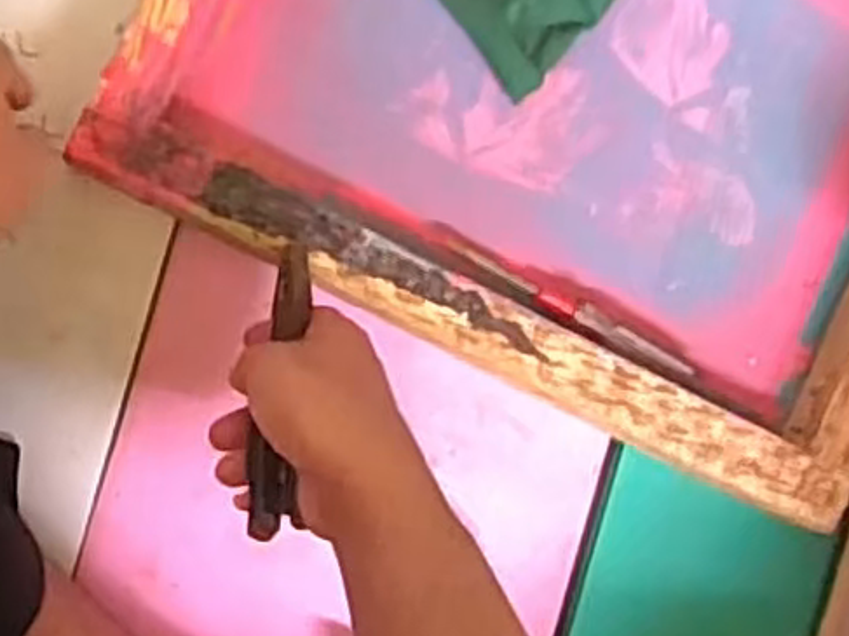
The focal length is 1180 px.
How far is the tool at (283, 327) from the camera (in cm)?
57.5
